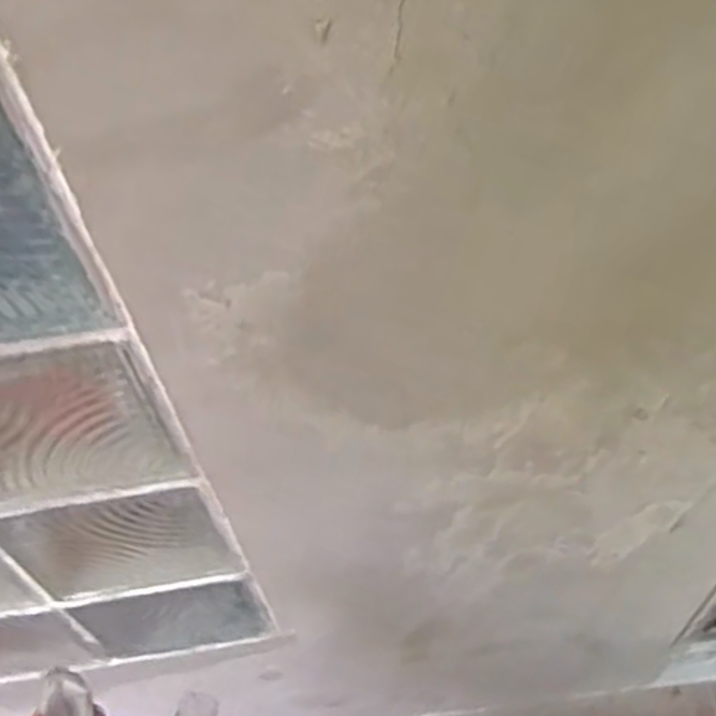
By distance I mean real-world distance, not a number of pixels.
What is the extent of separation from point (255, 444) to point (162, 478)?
91mm

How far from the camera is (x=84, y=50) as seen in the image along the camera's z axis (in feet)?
1.269

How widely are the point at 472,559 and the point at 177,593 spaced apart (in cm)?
31.0

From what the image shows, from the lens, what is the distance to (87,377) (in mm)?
574

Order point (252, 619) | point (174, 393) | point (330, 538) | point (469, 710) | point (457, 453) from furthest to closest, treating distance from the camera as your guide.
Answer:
point (469, 710) → point (252, 619) → point (330, 538) → point (457, 453) → point (174, 393)

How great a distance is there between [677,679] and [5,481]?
1.149m

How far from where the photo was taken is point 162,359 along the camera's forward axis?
1.843ft

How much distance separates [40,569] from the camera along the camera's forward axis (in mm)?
783

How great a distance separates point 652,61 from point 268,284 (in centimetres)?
24.4

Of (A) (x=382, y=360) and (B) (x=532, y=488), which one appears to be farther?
(B) (x=532, y=488)

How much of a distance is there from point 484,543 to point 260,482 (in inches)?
10.73

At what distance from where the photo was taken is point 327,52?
1.320ft

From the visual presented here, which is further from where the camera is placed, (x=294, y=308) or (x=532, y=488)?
(x=532, y=488)

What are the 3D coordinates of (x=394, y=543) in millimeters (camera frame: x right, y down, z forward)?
(37, 183, 830)

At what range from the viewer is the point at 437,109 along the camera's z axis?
1.426ft

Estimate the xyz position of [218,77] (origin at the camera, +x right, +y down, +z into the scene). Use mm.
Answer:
(-64, -130, 407)

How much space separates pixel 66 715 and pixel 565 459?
443 millimetres

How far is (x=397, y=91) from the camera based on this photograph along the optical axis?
0.423 m

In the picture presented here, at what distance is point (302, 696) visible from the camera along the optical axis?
3.875 ft

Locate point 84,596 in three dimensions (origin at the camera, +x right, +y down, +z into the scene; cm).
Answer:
(-26.5, 23.2, 82.8)

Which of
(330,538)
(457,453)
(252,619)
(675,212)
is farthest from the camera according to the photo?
(252,619)

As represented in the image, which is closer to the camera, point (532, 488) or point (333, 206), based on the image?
point (333, 206)

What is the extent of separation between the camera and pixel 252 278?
51.4 cm
